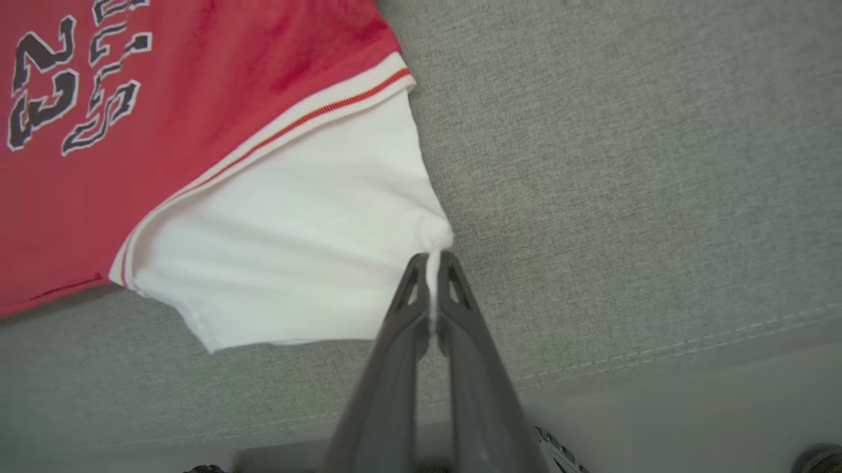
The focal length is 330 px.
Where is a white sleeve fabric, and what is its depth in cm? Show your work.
Pixel: (273, 257)
Edges: (182, 314), (432, 189)
Size in the image = √((432 − 182)² + (314 − 189)²) = 280 px
Real size ≈ 12.6 cm
Distance = focal length × real size / size in the image = 330 × 12.6 / 280 = 14.8 cm
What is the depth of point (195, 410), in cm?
16.7
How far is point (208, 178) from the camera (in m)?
0.147
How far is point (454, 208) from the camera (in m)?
0.140
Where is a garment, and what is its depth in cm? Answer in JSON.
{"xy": [156, 84], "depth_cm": 15.9}
